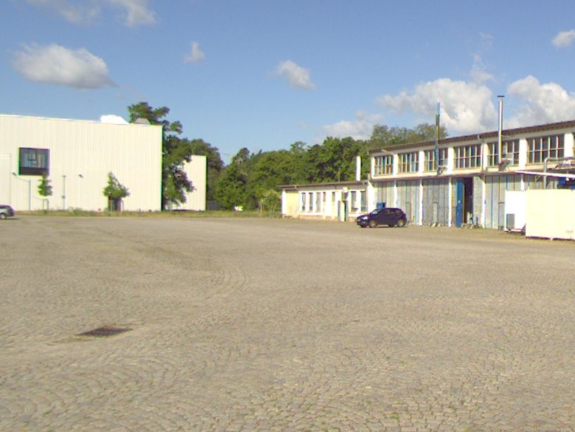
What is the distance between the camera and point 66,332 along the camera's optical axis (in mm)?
10384

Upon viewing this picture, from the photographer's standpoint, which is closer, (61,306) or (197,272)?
(61,306)

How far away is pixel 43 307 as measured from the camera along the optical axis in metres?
12.1

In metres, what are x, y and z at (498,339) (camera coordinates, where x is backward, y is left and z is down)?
(-8.37, -2.51, 1.42)

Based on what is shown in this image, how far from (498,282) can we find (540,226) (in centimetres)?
2610

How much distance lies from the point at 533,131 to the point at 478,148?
6.91m

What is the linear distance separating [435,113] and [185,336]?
55.2 meters

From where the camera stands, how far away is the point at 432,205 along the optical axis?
63780mm

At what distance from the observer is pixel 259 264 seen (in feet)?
66.0

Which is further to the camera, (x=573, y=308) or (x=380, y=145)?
(x=380, y=145)

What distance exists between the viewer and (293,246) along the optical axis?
1114 inches

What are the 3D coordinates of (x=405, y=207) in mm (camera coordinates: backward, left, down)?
(-68325, -11273, -818)

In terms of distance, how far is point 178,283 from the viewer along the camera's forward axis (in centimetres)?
1579

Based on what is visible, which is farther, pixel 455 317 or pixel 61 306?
pixel 61 306

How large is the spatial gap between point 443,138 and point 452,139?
1.33 meters

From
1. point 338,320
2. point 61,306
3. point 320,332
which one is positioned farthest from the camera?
point 61,306

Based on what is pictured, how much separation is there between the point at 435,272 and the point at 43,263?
409 inches

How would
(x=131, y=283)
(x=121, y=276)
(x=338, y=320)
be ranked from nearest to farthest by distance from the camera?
(x=338, y=320), (x=131, y=283), (x=121, y=276)

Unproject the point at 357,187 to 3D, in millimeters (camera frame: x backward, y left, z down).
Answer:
(-77476, -7509, -2980)

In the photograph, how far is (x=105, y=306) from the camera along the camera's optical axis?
40.8 feet

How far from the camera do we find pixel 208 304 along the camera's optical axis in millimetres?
12367

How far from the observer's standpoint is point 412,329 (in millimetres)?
8908

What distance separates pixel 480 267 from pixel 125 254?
40.2 feet
